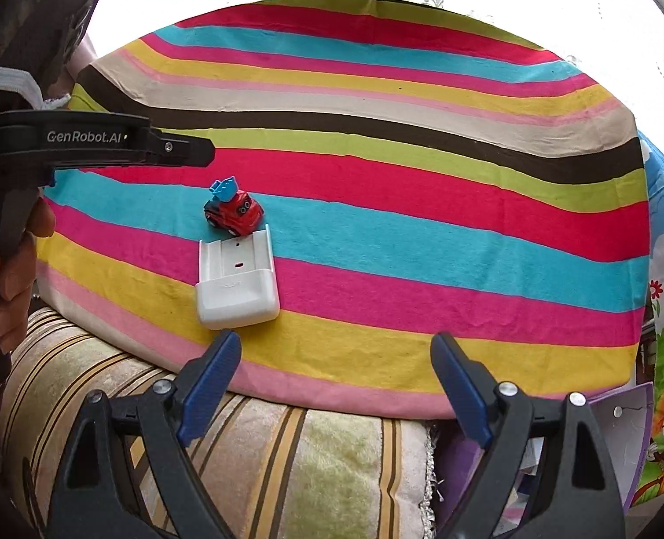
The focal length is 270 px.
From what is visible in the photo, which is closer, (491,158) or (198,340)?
(198,340)

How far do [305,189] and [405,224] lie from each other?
0.10m

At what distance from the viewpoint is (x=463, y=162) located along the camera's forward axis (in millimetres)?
275

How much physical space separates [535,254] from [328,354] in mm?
224

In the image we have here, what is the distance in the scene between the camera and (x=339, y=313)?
204 millimetres

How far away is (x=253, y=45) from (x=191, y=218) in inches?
15.62

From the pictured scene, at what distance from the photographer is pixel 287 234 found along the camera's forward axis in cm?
23.6

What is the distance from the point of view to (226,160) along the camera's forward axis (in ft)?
0.94

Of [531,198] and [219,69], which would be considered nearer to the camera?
[531,198]

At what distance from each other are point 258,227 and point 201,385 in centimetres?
18.4

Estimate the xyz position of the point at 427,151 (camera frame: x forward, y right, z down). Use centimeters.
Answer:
(28.2, 11.2, -13.7)

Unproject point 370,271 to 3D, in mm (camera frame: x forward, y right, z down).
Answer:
(218, 31, 2)

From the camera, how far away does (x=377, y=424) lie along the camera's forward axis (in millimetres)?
165

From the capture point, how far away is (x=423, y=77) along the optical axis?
0.35m

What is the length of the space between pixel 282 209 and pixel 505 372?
245 mm

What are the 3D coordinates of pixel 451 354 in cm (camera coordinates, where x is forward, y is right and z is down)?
(9.2, 4.5, 3.3)

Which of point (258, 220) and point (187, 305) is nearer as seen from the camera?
point (187, 305)

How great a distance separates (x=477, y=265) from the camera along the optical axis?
0.712 ft

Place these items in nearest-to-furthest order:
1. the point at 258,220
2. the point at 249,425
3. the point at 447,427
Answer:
the point at 249,425
the point at 447,427
the point at 258,220

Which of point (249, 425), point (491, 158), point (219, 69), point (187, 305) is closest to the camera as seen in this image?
point (249, 425)

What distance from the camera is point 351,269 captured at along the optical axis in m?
0.22

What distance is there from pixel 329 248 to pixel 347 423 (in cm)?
14.0

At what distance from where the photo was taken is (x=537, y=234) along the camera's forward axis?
23.0 centimetres
